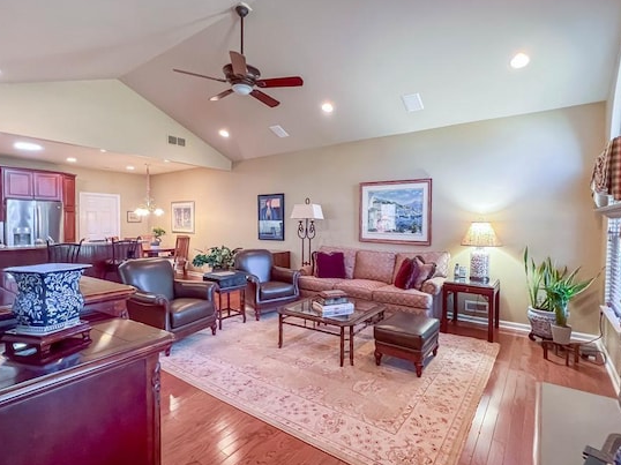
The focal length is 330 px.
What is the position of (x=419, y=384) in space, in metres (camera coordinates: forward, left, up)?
(2.79, -0.93, -1.29)

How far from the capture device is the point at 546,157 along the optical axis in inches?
156

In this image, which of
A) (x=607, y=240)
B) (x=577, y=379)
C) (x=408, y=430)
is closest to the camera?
(x=408, y=430)

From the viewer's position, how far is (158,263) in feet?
13.2

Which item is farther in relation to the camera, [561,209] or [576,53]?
[561,209]

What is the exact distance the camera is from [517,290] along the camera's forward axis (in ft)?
13.8

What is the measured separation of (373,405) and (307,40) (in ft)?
12.4

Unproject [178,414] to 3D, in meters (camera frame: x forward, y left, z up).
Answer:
(2.43, 0.95, -1.31)

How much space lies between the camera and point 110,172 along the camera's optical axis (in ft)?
27.8

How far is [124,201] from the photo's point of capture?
28.9 feet

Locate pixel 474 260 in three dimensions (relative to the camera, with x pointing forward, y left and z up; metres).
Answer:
(4.24, -2.15, -0.36)

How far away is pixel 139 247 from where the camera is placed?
232 inches

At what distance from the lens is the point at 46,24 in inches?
119

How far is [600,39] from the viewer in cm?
296

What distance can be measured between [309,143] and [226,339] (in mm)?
3654

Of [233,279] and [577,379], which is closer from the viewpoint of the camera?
[577,379]

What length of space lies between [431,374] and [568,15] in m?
3.40

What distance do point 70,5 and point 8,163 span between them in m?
5.61

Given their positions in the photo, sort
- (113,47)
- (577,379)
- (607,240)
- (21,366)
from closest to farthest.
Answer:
(21,366) → (577,379) → (607,240) → (113,47)

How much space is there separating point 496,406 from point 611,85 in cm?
345

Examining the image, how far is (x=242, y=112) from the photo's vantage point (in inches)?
220

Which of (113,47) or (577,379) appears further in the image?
(113,47)

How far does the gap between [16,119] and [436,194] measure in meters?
5.83
